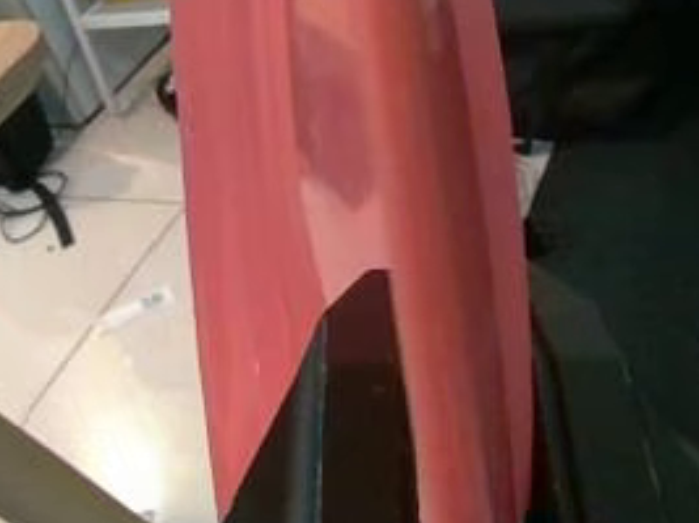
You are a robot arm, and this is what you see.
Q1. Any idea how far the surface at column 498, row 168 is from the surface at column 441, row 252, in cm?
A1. 1.0cm

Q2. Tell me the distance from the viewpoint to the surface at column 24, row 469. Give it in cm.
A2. 57.3cm

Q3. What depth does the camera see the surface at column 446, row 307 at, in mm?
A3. 69mm

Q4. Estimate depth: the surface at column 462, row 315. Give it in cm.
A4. 7.0cm

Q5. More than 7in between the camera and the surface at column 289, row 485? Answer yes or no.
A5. no

